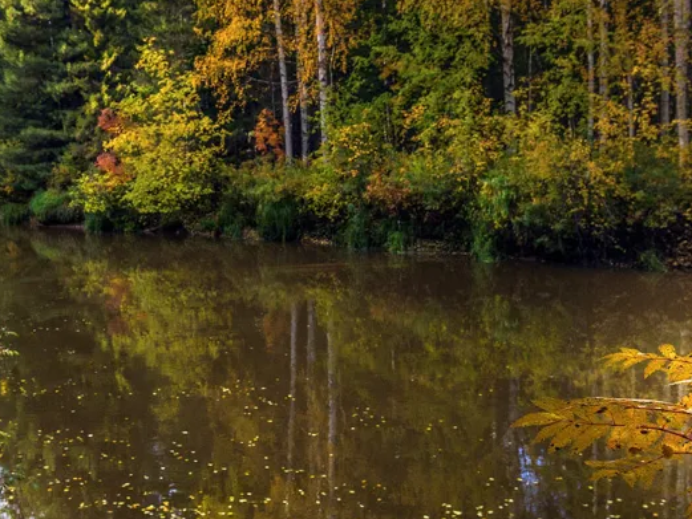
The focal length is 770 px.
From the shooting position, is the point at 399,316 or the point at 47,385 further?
the point at 399,316

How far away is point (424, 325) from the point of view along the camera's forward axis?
1090 cm

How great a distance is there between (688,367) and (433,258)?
13.8 m

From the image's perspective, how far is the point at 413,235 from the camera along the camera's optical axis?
16.4m

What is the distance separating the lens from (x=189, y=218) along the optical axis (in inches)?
771

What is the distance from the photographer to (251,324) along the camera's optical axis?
11.1 m

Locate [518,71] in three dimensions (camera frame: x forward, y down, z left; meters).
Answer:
(18.73, -4.51, -3.89)

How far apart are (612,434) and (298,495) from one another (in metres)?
4.73

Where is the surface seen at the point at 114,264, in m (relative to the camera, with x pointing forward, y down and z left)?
(15.94, 0.10, 5.00)

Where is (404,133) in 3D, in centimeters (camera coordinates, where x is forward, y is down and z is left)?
(1712, -281, -115)

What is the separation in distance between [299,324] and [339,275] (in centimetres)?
335

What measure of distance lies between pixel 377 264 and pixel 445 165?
235 cm

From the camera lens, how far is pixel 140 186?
1877 centimetres

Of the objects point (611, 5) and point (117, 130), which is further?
point (117, 130)

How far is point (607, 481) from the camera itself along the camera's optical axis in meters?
6.91

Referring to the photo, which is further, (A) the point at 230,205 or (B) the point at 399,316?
(A) the point at 230,205

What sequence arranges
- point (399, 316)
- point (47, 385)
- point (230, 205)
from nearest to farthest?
point (47, 385)
point (399, 316)
point (230, 205)

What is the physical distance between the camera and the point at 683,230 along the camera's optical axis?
13.8m

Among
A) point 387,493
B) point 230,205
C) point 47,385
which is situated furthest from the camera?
point 230,205

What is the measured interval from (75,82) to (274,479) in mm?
17493

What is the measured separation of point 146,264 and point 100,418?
8687 mm

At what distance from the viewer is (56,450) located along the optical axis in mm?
6721

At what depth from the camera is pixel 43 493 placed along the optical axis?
5.98 metres
